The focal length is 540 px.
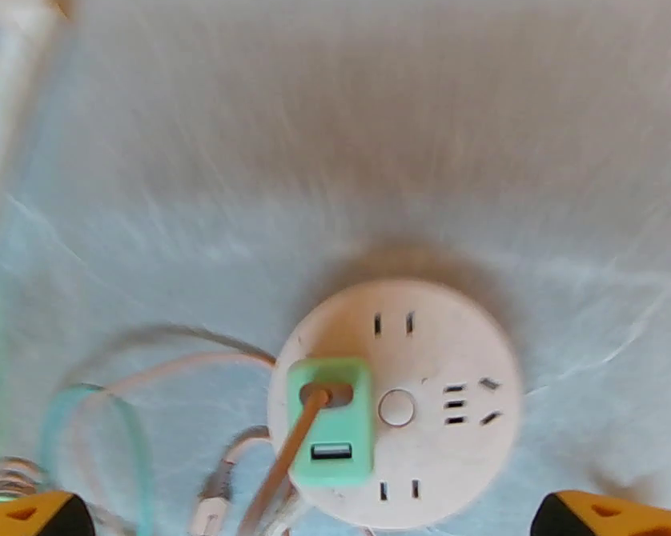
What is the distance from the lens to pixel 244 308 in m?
0.246

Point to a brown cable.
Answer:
(295,440)

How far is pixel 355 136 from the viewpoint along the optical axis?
0.833ft

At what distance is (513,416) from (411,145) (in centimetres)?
13.2

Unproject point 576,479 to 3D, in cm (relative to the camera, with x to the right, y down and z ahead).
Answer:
(11.5, 10.0, 22.0)

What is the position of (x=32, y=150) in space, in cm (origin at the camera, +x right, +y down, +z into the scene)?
(-17.5, -6.8, 27.0)

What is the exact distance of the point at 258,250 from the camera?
0.250 meters

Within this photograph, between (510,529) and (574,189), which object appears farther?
(574,189)

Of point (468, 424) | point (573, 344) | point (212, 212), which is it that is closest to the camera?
point (468, 424)

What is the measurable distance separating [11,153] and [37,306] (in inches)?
3.57

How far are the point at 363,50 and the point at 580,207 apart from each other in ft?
0.440

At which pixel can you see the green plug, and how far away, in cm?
(332, 422), 18.6 cm

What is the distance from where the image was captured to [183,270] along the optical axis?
251 mm

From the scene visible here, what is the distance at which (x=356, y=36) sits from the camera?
26.3cm

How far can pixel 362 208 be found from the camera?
0.248 meters

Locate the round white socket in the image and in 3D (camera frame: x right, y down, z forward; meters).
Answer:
(432, 354), at (0.038, 0.034, 0.207)

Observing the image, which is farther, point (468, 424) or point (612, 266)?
point (612, 266)

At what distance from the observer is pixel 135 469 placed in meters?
0.238

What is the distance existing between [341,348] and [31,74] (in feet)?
0.764

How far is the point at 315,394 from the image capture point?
185 mm
